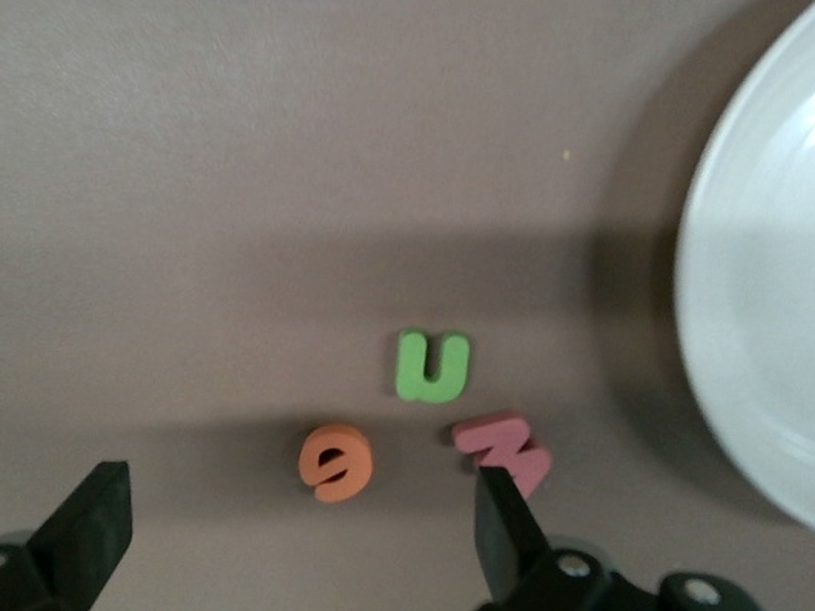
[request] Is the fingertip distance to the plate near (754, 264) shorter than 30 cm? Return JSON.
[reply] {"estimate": true}
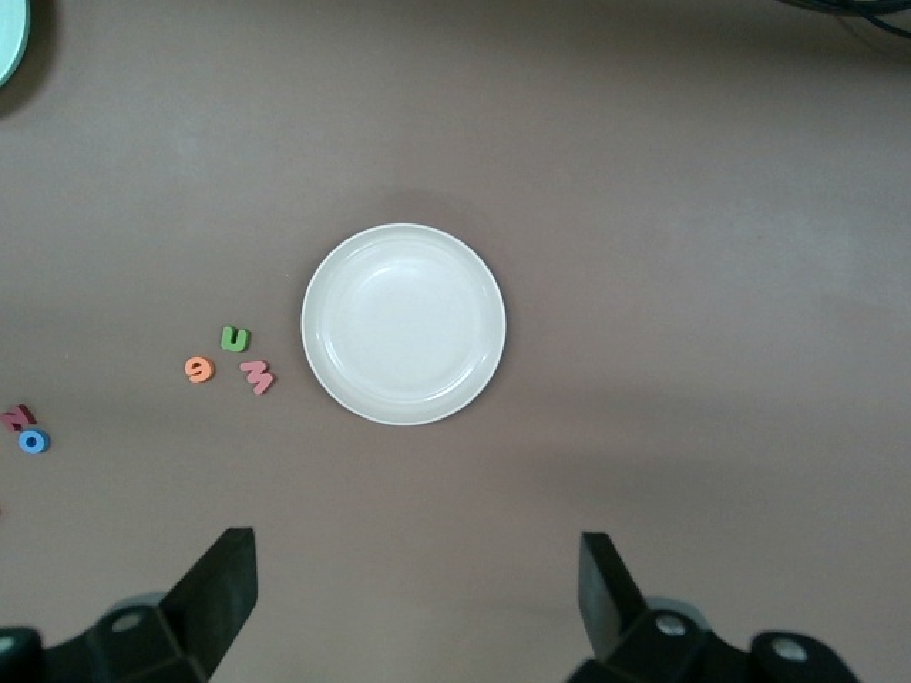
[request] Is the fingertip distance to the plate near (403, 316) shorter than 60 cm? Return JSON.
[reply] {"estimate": true}
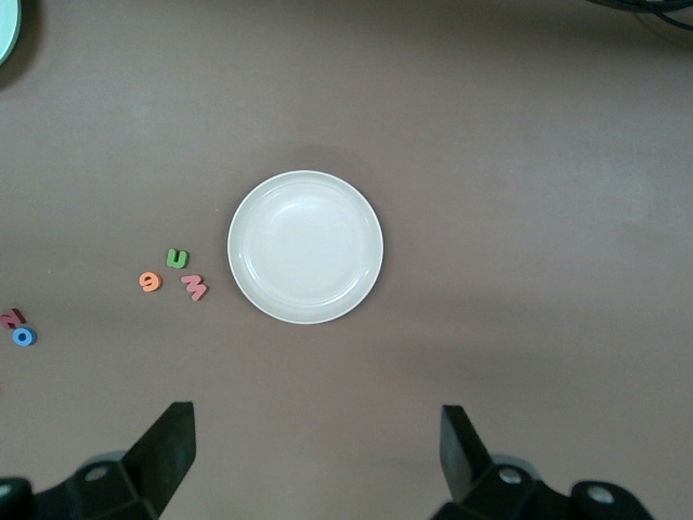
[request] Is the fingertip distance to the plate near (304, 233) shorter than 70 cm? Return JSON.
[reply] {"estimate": true}
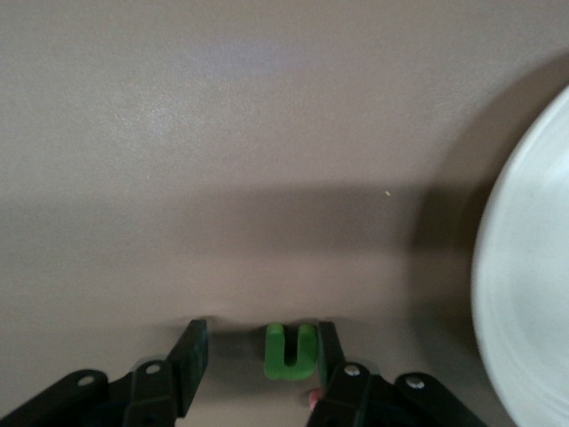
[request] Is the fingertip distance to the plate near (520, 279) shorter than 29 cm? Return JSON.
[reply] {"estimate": true}
